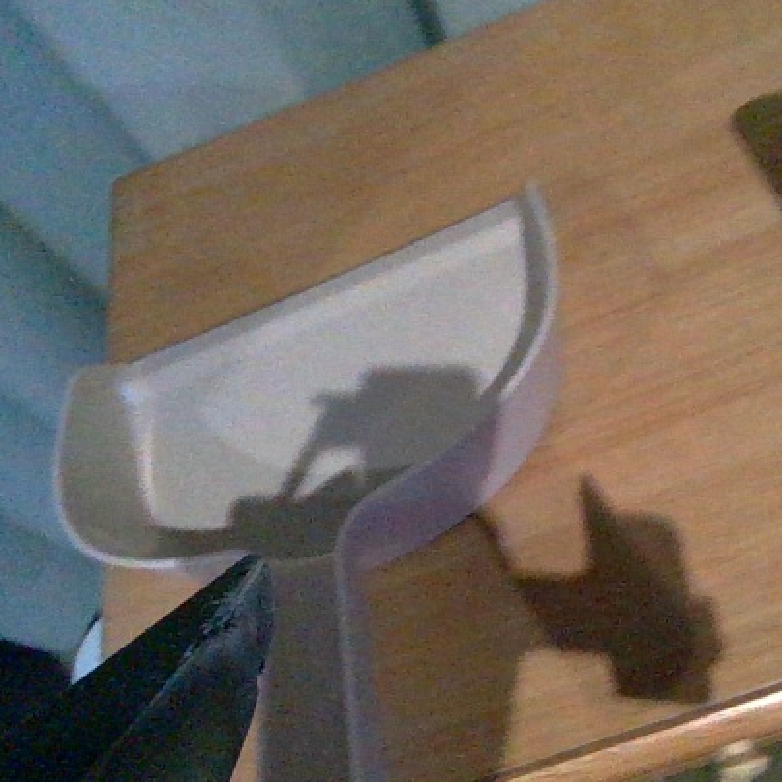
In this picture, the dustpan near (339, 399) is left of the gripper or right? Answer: Left
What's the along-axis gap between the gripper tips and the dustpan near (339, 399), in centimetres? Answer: ~22.1 centimetres
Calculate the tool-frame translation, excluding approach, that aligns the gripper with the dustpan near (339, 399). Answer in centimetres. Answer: 8.3 centimetres left, 8.8 centimetres down
